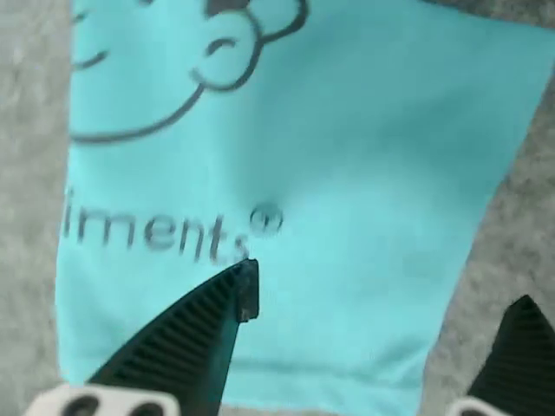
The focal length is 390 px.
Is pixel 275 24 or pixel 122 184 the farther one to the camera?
pixel 122 184

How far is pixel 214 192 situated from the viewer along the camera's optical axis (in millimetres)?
163

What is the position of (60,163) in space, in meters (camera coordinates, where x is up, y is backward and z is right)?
(0.019, -0.166, -0.095)

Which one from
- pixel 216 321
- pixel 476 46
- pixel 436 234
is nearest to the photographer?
pixel 216 321

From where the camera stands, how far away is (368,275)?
0.170m

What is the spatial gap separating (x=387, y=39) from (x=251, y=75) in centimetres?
5.0

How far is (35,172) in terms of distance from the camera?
0.552ft

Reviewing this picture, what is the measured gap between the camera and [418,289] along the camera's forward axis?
0.170 meters

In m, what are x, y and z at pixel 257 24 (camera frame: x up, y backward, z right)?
(0.066, -0.141, -0.010)

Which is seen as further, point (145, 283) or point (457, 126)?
point (145, 283)

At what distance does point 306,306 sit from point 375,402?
63mm

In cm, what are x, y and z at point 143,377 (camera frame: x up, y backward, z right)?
(-3.5, -8.2, -3.0)

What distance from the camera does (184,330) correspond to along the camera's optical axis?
96 mm

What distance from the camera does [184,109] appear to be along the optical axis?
15.3 centimetres

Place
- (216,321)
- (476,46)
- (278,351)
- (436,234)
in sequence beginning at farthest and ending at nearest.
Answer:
(278,351) > (436,234) > (476,46) > (216,321)

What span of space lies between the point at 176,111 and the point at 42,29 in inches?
2.29

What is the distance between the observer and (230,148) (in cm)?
15.7

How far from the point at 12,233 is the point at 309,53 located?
0.154 meters

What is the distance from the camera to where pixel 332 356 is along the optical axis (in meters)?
0.185

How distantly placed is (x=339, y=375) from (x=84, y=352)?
5.03 inches

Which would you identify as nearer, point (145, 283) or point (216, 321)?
point (216, 321)

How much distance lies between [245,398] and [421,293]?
0.337 feet

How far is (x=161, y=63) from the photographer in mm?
148
